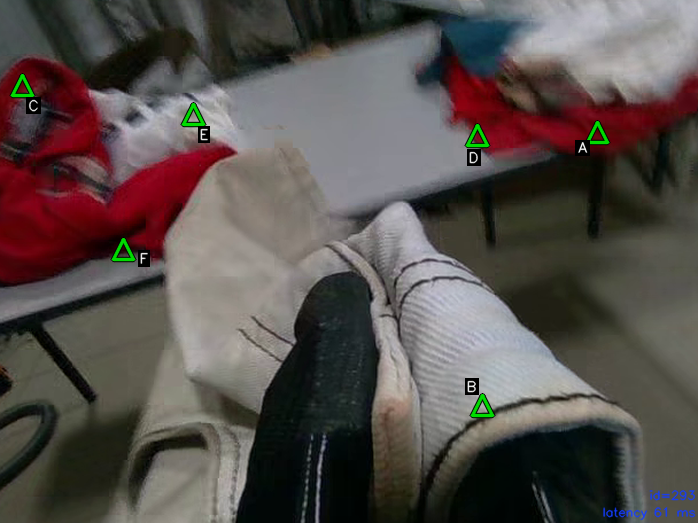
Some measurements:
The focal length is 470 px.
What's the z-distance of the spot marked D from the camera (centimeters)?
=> 50.5 cm
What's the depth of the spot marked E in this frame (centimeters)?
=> 59.0 cm
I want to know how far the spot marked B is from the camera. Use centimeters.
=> 5.5 cm
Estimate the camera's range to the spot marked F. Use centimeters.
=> 44.3 cm
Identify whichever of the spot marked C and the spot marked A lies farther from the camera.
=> the spot marked C
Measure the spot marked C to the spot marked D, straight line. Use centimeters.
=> 52.6 cm
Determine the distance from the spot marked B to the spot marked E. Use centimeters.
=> 61.0 cm
